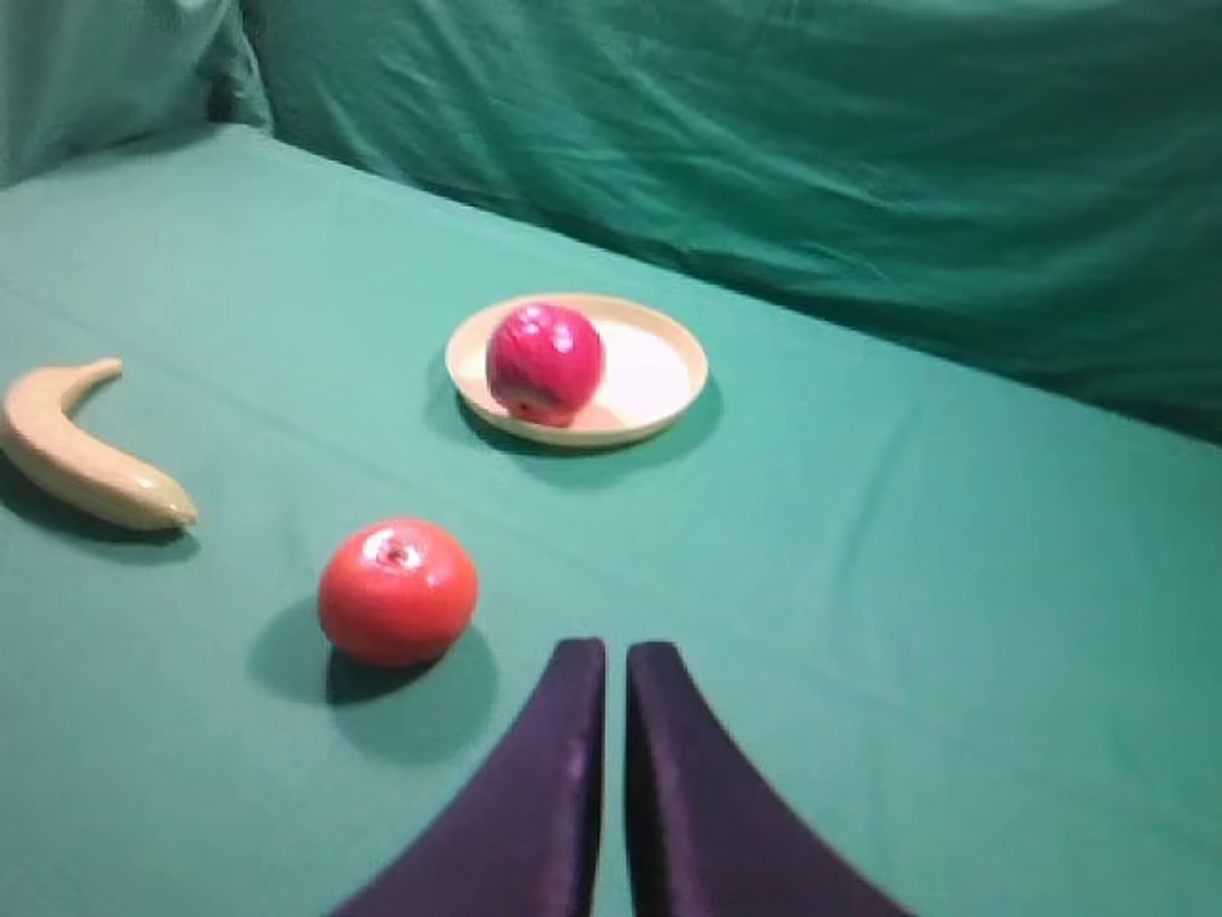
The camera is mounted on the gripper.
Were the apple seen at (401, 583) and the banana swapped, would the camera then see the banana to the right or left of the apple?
right
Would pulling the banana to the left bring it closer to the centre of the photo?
no
